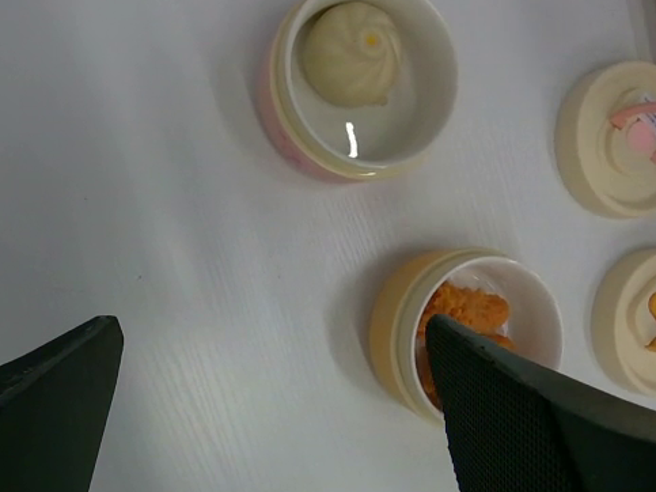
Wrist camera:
(1) For a two-finger grasp, how wide is the bun? Round it. Reply in plain English.
Solution: Around 0.06 m, I'd say.
(2) How far from the camera would you say the bun is? Round it. Reply in plain English.
Solution: About 0.30 m from the camera.
